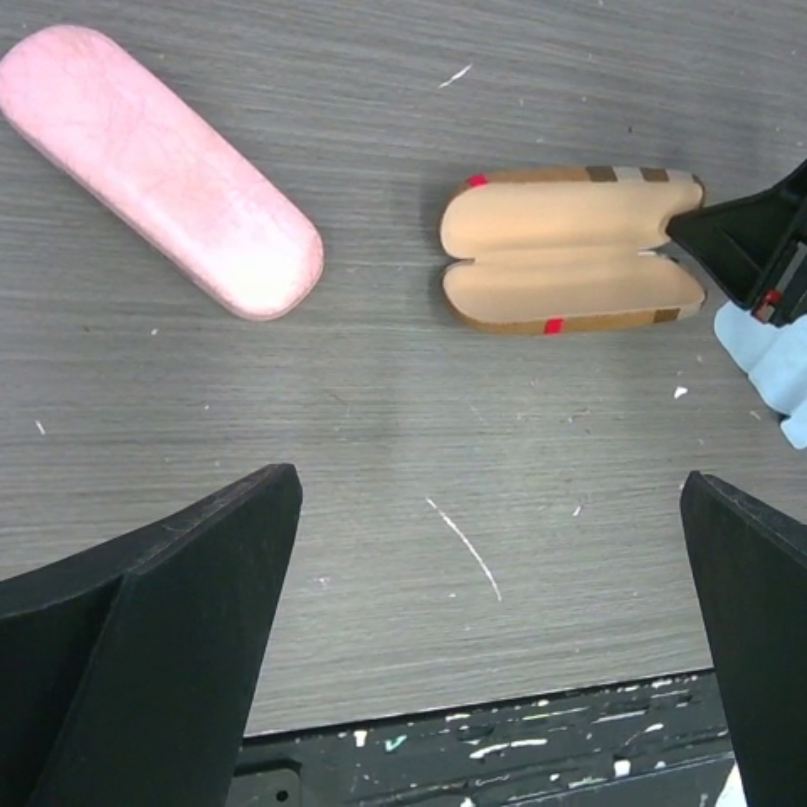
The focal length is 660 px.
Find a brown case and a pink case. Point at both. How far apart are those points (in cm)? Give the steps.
Brown case: pixel (555, 242), depth: about 39.4 cm
Pink case: pixel (78, 96), depth: about 28.8 cm
Gap across the image: about 22.4 cm
Depth gap = 39.4 - 28.8 = 10.6 cm
Distance = sqrt(gap across the image^2 + depth gap^2) = sqrt(22.4^2 + 10.6^2) = 24.8 cm
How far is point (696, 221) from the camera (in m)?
0.384
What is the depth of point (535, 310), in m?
0.365
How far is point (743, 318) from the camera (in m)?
0.457
